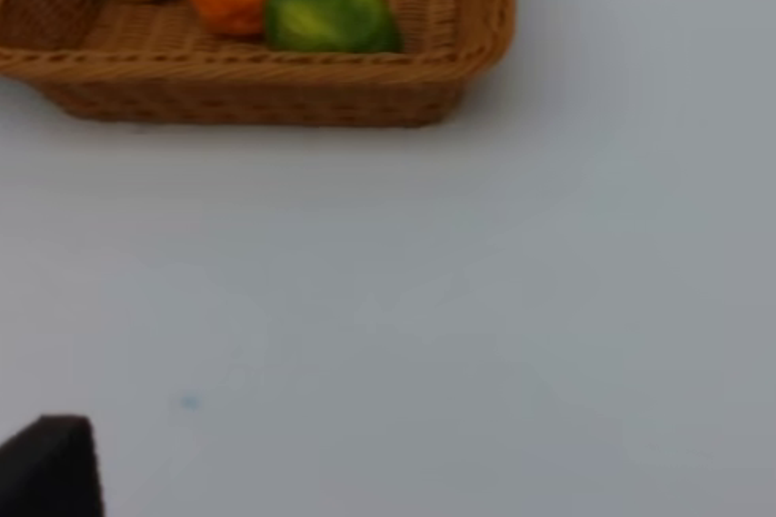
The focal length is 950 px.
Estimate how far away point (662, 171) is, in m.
0.516
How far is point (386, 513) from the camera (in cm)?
39.2
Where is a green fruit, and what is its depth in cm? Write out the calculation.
Pixel: (327, 8)
Opposite edges: (266, 9), (389, 9)
Size in the image = 389 - 266 = 123 px
Actual size ≈ 6.7 cm
Depth = focal length * actual size / size in the image = 950 * 6.7 / 123 = 51.7 cm
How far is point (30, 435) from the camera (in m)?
0.110
